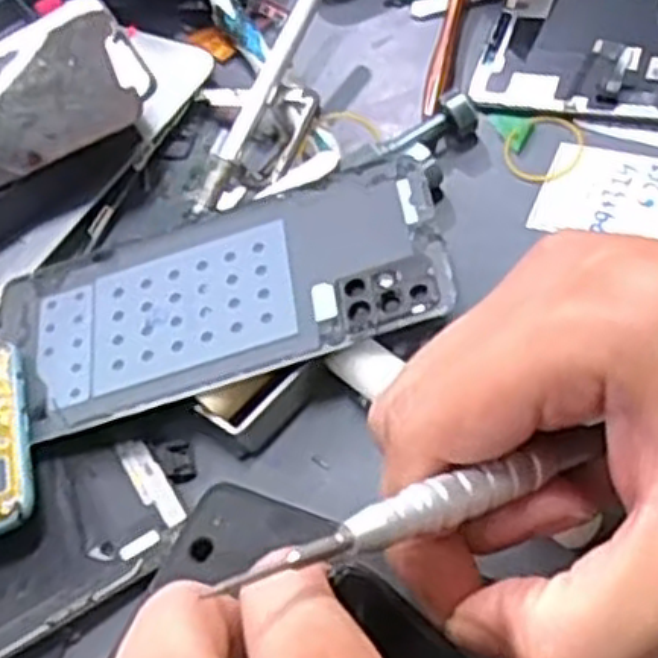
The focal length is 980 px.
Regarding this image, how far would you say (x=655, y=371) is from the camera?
0.604 ft

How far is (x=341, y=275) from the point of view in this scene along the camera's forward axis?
313 mm

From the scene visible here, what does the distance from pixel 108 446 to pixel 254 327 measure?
0.190ft

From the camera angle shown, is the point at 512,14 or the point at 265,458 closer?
the point at 265,458

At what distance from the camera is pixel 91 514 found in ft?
1.002

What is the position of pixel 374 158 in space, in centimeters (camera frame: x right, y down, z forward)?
(1.6, -5.9, 33.6)

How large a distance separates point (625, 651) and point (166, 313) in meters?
0.194

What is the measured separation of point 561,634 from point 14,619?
167 millimetres

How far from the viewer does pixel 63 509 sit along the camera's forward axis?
1.011ft

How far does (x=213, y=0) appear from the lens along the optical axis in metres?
0.417

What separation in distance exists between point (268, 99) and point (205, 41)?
0.225ft

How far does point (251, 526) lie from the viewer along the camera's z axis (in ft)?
0.912

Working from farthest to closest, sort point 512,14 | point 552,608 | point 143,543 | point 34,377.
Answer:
point 512,14
point 34,377
point 143,543
point 552,608

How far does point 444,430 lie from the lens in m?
0.202

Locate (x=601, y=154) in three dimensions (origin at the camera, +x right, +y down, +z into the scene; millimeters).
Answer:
(97, -62, 336)

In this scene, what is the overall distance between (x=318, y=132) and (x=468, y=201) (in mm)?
63

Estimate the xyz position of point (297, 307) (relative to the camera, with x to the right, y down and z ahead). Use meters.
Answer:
(-0.009, -0.007, 0.313)

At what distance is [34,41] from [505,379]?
0.908 ft

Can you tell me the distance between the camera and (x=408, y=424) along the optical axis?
0.677 ft

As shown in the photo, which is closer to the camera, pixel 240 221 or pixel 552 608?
pixel 552 608

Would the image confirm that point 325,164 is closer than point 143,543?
No

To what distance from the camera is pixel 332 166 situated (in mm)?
341

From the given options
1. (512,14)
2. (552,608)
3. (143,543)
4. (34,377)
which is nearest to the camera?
(552,608)
